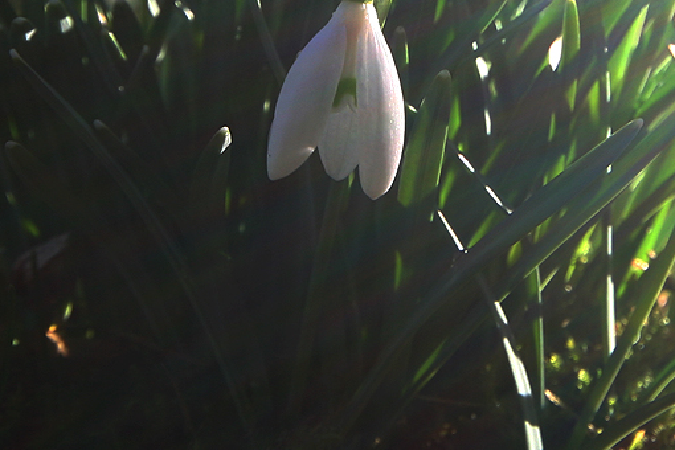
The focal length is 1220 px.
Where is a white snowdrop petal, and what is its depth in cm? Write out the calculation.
Pixel: (377, 109)
Endpoints: (372, 5), (380, 197)
Size in pixels = √((380 − 372)² + (197 − 5)²) = 192 px
Physical size ≈ 2.3 cm
Depth = focal length × physical size ÷ size in pixels = 1220 × 2.3 ÷ 192 = 14.6 cm
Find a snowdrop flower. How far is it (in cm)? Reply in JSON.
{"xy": [342, 97], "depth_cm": 14.2}
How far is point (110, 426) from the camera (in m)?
0.19
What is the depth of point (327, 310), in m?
0.17
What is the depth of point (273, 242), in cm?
18.1
